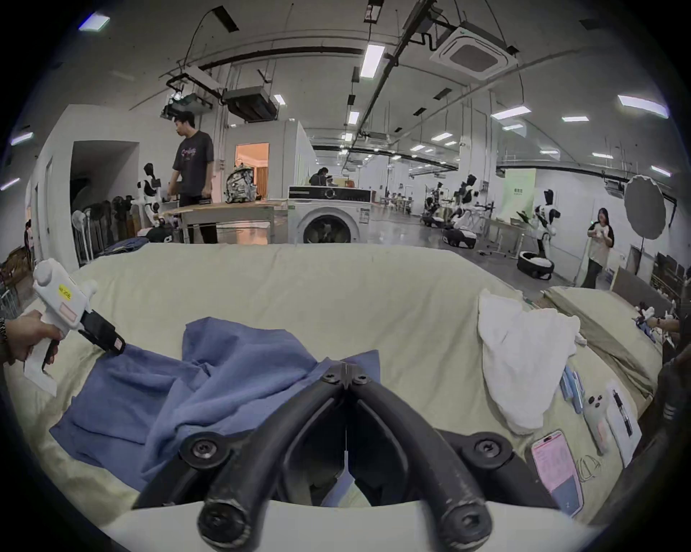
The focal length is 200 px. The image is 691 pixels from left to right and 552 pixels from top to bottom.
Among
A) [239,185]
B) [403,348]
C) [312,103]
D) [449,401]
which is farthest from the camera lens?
[312,103]

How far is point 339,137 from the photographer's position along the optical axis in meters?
6.71

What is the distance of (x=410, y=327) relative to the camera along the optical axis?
38.0cm

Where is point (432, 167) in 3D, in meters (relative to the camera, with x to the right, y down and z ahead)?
(3.208, -3.989, 6.403)

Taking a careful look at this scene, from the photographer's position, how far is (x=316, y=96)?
5.63m

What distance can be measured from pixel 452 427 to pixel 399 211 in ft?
24.49

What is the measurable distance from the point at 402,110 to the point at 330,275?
8991 mm

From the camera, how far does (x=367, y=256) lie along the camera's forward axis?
30.11 inches

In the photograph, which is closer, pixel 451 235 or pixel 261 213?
pixel 261 213

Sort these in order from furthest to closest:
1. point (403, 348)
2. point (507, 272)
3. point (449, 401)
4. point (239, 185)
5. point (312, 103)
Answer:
point (312, 103) > point (507, 272) > point (239, 185) > point (403, 348) > point (449, 401)

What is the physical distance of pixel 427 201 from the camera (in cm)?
639.7

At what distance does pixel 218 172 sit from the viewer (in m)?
4.87

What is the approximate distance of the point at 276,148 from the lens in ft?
16.90

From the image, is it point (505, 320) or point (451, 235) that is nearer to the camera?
point (505, 320)

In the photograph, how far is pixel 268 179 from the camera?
5486mm

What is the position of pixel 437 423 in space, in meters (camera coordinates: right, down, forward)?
(0.114, 0.183, 0.194)

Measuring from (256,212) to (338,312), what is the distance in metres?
1.10

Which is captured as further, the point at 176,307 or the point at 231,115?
the point at 231,115

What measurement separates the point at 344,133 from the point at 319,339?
8421 millimetres

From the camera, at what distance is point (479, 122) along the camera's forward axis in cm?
430.8

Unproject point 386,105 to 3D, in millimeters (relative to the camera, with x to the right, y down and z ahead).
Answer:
(1618, -6744, 6150)

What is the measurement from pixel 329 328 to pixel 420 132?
880.0cm

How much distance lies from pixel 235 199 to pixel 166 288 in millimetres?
1017
